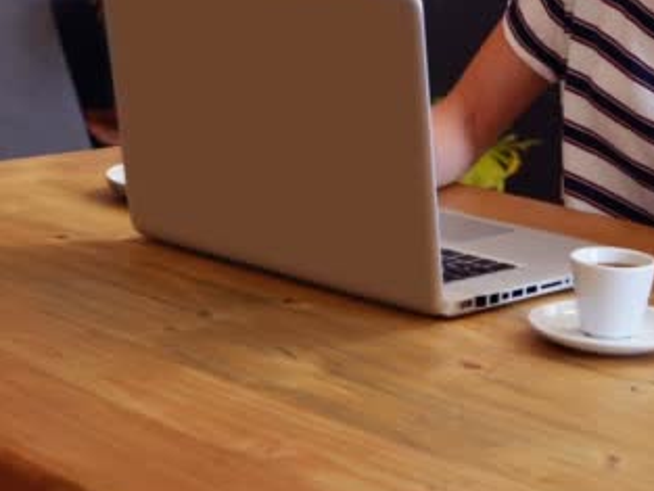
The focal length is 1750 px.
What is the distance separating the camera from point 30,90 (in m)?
3.32

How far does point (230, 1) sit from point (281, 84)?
0.09 meters

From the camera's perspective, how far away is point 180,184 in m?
1.59

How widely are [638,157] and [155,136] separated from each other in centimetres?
62

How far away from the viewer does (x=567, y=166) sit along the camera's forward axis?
2048 mm

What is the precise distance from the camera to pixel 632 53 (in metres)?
1.96

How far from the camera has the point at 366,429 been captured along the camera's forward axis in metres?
1.18

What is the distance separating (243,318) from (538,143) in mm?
2735

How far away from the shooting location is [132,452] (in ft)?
3.75

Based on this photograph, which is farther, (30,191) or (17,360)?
(30,191)

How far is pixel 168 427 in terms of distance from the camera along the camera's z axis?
119 centimetres

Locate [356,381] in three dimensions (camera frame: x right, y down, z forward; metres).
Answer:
(0.02, 0.10, 1.27)

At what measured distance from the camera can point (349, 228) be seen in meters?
1.43

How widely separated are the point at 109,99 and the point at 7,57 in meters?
0.29

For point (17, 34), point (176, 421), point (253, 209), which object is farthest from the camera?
point (17, 34)

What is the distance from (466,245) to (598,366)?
1.04 ft

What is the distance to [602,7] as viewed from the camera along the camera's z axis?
6.55 feet

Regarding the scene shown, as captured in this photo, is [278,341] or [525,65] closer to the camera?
[278,341]

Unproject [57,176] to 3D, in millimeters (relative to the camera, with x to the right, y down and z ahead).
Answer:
(-302, -77, 1978)

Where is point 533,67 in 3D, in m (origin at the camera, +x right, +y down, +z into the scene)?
(0.25, -0.21, 2.07)

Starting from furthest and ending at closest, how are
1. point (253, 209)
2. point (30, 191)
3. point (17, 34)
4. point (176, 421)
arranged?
point (17, 34)
point (30, 191)
point (253, 209)
point (176, 421)

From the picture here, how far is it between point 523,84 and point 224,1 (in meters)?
0.70

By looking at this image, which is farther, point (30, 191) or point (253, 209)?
point (30, 191)
